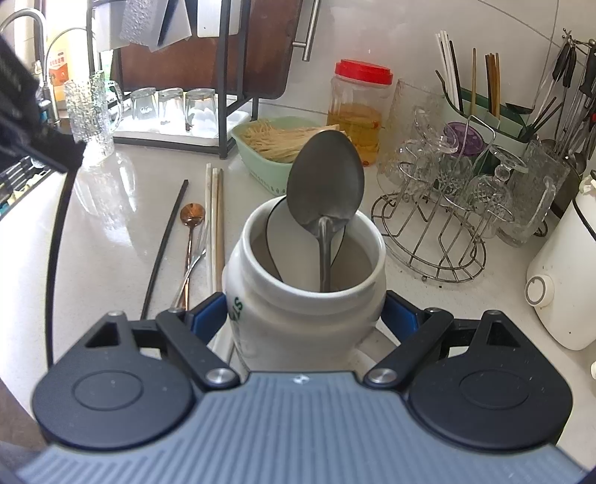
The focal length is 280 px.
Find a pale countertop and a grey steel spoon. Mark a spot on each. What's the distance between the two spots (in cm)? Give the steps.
Pale countertop: at (111, 239), depth ≈ 26.7 cm
Grey steel spoon: at (326, 187), depth ≈ 10.6 cm
Offset across the image ≈ 23.4 cm
Depth offset = 26.7 - 10.6 = 16.1 cm
Straight-line distance = √(offset across the image² + depth offset²) = √(23.4² + 16.1²) = 28.4 cm
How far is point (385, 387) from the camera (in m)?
0.054
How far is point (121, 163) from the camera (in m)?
0.385
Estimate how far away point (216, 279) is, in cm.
24.6
